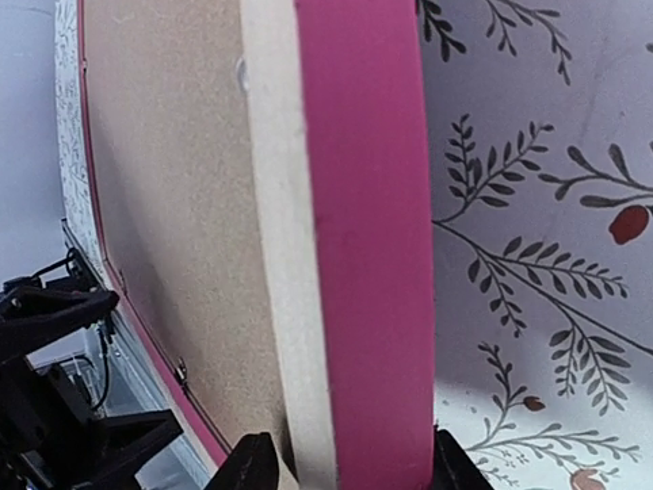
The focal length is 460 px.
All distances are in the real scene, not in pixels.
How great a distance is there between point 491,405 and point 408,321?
0.087 m

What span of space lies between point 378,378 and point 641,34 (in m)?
0.090

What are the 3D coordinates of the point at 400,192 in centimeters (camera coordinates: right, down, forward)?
(1.0, -0.7, 6.2)

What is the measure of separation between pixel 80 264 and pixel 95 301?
469 millimetres

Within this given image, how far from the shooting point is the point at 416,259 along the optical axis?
0.213 feet

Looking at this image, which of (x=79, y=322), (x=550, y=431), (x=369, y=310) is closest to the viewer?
(x=369, y=310)

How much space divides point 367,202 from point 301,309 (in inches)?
0.70

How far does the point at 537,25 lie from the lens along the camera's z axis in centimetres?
9.6

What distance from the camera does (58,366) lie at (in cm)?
24.3

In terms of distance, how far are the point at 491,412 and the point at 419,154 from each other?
10.5cm

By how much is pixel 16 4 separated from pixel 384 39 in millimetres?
805

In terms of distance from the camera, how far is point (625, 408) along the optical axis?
9.9cm

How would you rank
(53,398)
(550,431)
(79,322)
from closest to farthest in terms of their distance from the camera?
(550,431) < (79,322) < (53,398)

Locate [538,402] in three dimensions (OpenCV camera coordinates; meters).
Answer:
(0.061, 0.047, 0.120)

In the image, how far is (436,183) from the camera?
0.432ft

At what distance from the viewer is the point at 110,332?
0.562m

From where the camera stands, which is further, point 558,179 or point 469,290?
point 469,290

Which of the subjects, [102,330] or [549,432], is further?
[102,330]

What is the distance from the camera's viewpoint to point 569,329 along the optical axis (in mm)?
108

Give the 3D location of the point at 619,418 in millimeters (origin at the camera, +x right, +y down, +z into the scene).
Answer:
(77, 48, 100)

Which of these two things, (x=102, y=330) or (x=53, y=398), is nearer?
(x=53, y=398)

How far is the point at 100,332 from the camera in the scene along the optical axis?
628mm

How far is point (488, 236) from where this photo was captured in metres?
0.123
